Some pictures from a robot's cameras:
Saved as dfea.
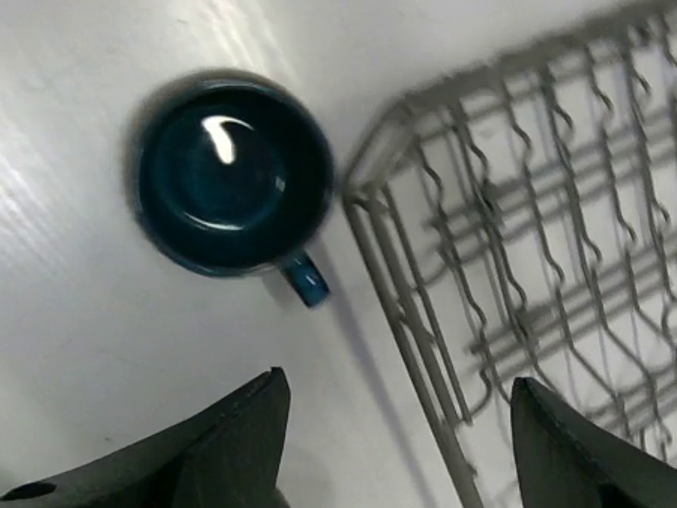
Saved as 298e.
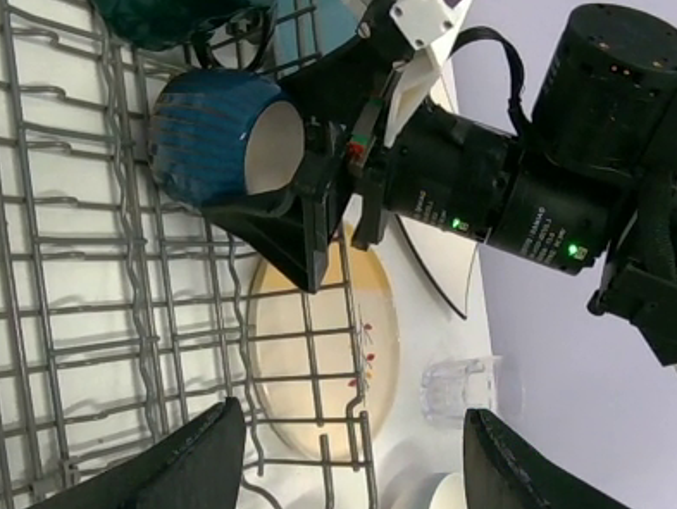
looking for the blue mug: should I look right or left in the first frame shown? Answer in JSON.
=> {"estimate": "left"}
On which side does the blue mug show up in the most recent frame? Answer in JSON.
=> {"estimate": "left"}
